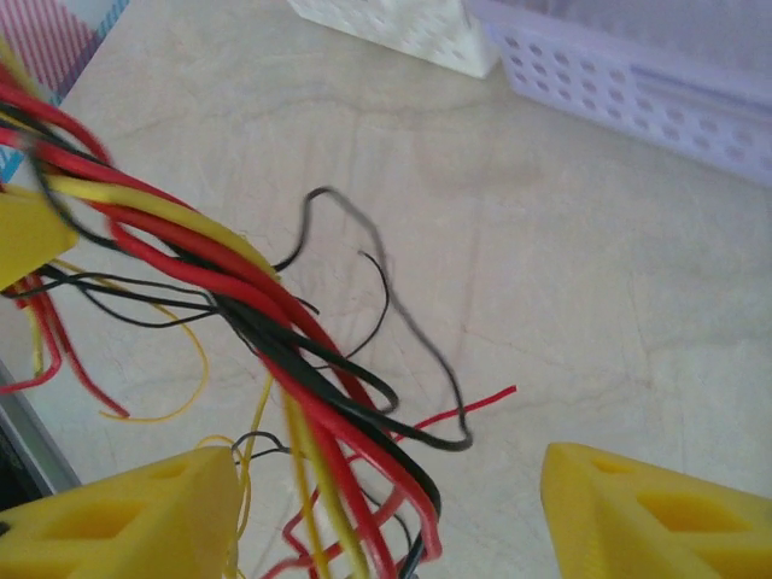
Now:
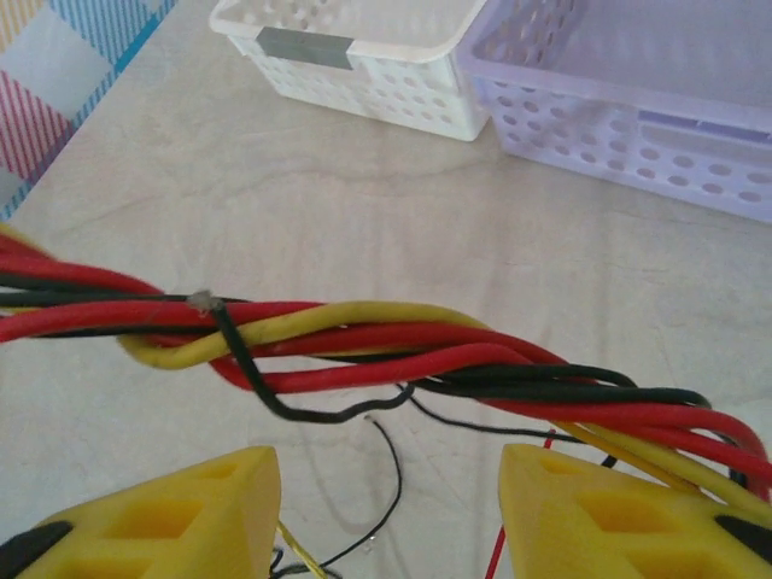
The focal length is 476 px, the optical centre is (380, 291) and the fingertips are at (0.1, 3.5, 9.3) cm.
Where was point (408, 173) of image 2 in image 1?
[418, 107]
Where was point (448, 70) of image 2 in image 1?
[458, 5]
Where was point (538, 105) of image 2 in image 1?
[543, 49]
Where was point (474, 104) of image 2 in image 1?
[485, 40]
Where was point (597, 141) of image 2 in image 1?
[597, 89]
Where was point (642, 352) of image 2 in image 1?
[612, 295]
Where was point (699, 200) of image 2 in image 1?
[688, 153]
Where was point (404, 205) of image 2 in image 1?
[412, 140]
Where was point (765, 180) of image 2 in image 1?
[748, 139]
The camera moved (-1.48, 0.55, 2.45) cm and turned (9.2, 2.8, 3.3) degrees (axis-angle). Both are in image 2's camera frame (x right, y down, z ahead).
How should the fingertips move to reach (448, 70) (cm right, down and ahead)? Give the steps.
Match in image 1: (458, 5)
Lens distortion: small
With the camera's turn undone = (458, 5) rotated by (-9.2, -2.8, -3.3) degrees = (416, 99)
Shift in x = 416 − 448 = -32 px
Pixels from centre = 416 − 380 = 36 px
Depth = (focal length × move right − pixels from centre × move ahead) / shift = (476 × (-1.48) − 36 × 2.45) / (-32) = (-704.48 − 88.2) / (-32) = -792.68 / (-32) = 24.8 cm
Right of the camera = (x − centre x) × depth / focal length = (448 − 380) × 24.8 / 476 = 3.5 cm
Down from the camera = (y − centre y) × depth / focal length = (70 − 291) × 24.8 / 476 = -11.5 cm
Offset = (right, down, depth) − fingertips = (3.5, -11.5, 24.8) − (0.1, 3.5, 9.3) = (3.4, -15.0, 15.5) cm
Between the fingers? no
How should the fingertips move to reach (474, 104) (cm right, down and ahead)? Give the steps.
Match in image 1: (485, 40)
Lens distortion: small
With the camera's turn undone = (485, 40) rotated by (-9.2, -2.8, -3.3) degrees = (443, 128)
Shift in x = 443 − 474 = -31 px
Pixels from centre = 443 − 380 = 63 px
Depth = (focal length × move right − pixels from centre × move ahead) / shift = (476 × (-1.48) − 63 × 2.45) / (-31) = (-704.48 − 154.35) / (-31) = -858.83 / (-31) = 27.7 cm
Right of the camera = (x − centre x) × depth / focal length = (474 − 380) × 27.7 / 476 = 5.5 cm
Down from the camera = (y − centre y) × depth / focal length = (104 − 291) × 27.7 / 476 = -10.9 cm
Offset = (right, down, depth) − fingertips = (5.5, -10.9, 27.7) − (0.1, 3.5, 9.3) = (5.4, -14.4, 18.4) cm
Between the fingers? no
